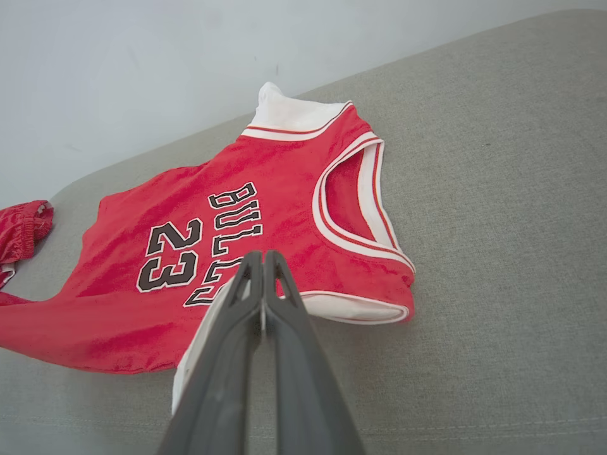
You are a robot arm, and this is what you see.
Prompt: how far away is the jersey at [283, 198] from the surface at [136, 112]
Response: About 55.0 centimetres.

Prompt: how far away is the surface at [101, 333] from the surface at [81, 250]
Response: About 18.0 centimetres.

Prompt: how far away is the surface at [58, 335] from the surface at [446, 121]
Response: About 43.7 centimetres.

